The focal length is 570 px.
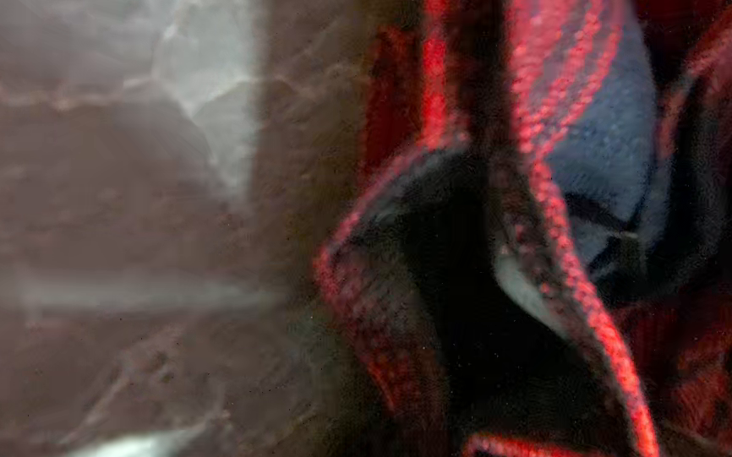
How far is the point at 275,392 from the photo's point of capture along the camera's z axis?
0.094 m

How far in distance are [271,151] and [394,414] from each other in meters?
0.040

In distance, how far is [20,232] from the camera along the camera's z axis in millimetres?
64

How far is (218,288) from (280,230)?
0.035 feet

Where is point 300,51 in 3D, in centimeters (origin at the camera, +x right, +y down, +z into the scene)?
(-0.9, -2.3, 7.9)

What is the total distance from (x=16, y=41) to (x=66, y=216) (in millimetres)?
18

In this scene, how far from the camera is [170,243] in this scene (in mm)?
75

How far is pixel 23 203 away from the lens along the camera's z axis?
0.206ft

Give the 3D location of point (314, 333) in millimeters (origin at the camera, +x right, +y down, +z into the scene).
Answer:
(-7, 14, 96)

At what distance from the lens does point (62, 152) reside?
0.209 feet

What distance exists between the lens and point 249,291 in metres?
0.085

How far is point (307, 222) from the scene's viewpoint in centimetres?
8.8

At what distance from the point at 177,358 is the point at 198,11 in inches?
1.62

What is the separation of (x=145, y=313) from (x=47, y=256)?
0.014 meters

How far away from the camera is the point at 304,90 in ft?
0.266

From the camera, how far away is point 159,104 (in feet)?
0.224

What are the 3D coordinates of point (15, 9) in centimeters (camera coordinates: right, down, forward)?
(-3.3, -2.0, 5.7)

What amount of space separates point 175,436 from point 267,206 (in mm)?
30
